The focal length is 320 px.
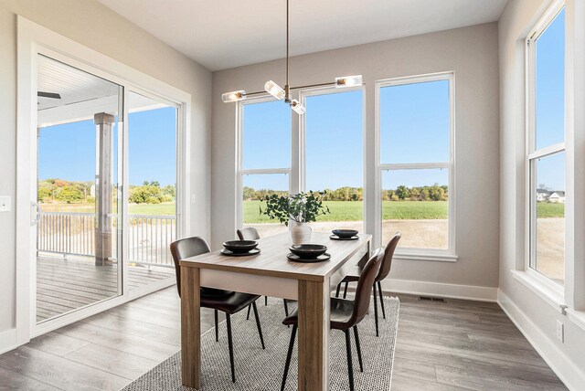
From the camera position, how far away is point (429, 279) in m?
3.59

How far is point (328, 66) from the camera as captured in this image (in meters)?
4.00

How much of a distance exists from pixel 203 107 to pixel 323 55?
1.80 meters

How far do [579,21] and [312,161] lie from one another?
2779 millimetres

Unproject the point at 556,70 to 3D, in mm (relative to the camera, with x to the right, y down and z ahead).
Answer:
(1920, -909, 2301)

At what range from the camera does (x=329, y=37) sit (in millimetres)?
3668

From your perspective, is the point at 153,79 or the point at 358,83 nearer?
the point at 358,83

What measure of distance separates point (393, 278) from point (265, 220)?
73.3 inches

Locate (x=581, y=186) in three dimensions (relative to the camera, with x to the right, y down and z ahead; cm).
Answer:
(171, -5, 187)

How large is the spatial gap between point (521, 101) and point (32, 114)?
4.08 meters

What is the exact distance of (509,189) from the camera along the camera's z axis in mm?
2982

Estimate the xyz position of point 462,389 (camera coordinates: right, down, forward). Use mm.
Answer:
(987, 1130, 1839)

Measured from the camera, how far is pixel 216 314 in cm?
227

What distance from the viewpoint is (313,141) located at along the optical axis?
4184 millimetres

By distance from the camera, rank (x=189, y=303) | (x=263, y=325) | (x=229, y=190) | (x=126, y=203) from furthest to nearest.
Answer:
(x=229, y=190) > (x=126, y=203) > (x=263, y=325) > (x=189, y=303)

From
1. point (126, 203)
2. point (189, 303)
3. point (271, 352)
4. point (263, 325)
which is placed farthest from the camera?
point (126, 203)

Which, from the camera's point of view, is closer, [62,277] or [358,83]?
[358,83]

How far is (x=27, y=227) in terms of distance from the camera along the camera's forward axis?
245cm

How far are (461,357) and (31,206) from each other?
343 cm

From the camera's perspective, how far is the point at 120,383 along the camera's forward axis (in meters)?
1.88

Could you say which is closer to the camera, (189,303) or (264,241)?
(189,303)

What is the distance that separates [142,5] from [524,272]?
4271 mm

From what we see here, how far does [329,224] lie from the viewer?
13.6 feet
